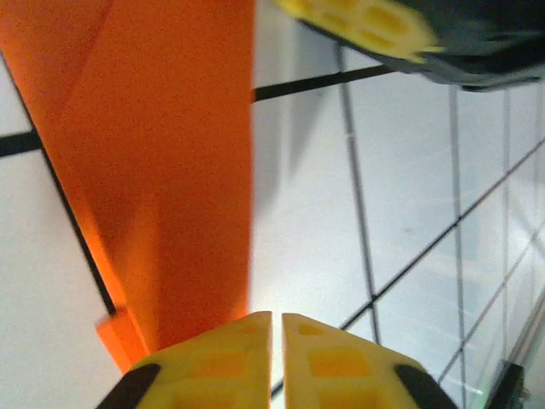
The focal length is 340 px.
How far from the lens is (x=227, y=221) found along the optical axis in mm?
99

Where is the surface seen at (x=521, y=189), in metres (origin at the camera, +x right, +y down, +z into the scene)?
(0.234, -0.016, 0.311)

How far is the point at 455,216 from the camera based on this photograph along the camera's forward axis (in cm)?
21.2

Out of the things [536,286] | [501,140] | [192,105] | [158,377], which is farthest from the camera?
[536,286]

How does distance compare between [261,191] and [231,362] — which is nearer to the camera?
[231,362]

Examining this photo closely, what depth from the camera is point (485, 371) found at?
29.7cm

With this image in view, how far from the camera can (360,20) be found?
7.7 centimetres

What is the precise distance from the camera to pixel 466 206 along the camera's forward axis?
22.3cm

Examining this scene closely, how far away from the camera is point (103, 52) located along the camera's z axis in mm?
73

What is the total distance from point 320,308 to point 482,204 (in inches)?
7.05

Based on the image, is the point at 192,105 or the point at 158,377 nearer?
the point at 158,377

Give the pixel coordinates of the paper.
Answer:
[171, 170]

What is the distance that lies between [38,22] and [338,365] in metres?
0.093

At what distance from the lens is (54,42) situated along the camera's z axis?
67mm

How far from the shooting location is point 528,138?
308mm

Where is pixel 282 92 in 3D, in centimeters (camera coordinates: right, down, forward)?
(0.4, -3.7, 10.8)
